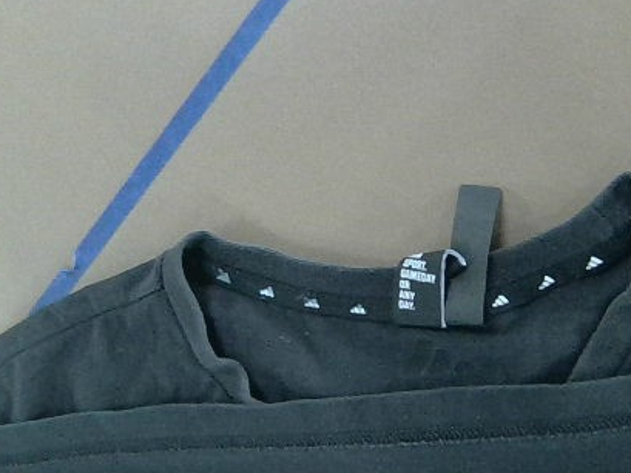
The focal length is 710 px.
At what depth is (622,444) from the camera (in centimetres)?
25.8

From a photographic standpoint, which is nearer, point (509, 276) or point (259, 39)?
point (509, 276)

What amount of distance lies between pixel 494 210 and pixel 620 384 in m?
0.081

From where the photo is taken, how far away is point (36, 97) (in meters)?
0.333

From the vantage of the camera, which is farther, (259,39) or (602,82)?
(259,39)

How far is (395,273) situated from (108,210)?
0.442 ft

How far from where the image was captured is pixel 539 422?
268 mm

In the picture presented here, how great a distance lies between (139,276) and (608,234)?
0.653ft

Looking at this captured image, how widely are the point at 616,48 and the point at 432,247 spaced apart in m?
0.101

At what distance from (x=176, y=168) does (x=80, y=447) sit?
0.142 metres

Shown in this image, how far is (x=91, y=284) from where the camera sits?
33.2 centimetres

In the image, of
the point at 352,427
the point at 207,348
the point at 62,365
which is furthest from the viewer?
the point at 62,365

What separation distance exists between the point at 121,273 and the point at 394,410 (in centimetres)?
13.8

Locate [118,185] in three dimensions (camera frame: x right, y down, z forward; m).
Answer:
(-0.088, -0.022, 0.326)

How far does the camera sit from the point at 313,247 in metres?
0.302

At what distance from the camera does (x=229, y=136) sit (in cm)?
30.9

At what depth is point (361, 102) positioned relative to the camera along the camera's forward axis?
291mm

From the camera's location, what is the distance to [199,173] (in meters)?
0.314

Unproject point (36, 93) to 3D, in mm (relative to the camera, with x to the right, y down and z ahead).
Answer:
(-126, -64, 333)

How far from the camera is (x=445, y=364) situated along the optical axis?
0.285m

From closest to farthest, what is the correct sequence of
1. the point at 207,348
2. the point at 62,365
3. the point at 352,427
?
the point at 352,427
the point at 207,348
the point at 62,365

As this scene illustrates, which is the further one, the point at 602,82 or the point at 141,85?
the point at 141,85

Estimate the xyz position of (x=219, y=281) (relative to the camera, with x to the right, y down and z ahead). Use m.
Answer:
(-0.041, 0.020, 0.312)
